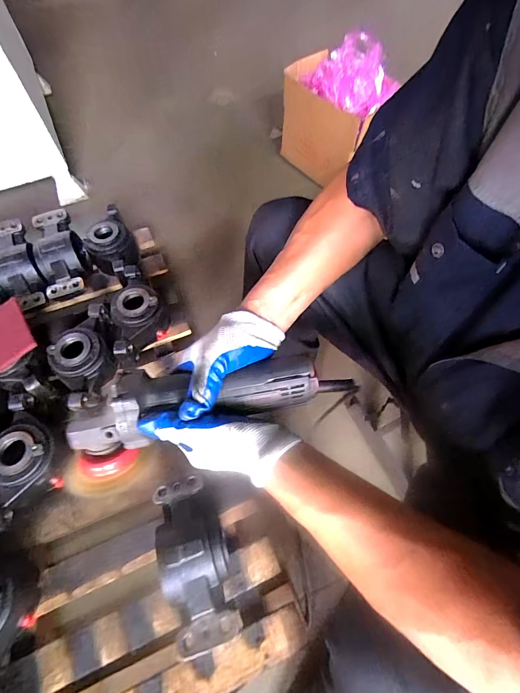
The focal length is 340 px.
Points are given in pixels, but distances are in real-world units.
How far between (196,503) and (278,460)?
321mm

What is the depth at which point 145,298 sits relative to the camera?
0.725 m

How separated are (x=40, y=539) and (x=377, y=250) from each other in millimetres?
722

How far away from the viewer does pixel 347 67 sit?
1.012 meters

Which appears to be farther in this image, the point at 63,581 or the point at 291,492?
the point at 63,581

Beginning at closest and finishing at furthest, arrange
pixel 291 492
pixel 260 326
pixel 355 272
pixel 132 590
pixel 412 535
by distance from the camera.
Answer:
pixel 412 535, pixel 291 492, pixel 260 326, pixel 355 272, pixel 132 590

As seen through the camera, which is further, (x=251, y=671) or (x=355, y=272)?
(x=251, y=671)

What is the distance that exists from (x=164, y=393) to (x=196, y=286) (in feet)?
2.499

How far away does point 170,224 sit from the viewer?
1.296 meters

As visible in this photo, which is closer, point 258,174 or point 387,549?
point 387,549

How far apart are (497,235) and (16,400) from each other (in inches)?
29.61

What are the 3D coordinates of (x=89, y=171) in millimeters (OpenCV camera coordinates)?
(-685, -705, 1354)

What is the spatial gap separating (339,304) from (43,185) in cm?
112.0

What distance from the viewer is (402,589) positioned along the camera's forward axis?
230mm

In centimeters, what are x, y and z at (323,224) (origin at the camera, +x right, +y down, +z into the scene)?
(7.2, -13.8, 38.1)

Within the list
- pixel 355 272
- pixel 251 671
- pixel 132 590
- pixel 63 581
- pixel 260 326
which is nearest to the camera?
pixel 260 326

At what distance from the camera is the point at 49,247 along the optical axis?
783 millimetres

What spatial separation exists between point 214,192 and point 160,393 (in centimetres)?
145.8

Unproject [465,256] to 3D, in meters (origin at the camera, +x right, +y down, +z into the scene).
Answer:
(0.159, -0.070, 0.262)

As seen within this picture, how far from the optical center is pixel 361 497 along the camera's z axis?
27.9cm

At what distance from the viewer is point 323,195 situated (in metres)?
0.391

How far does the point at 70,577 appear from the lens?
1.850 feet

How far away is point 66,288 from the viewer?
2.570 feet
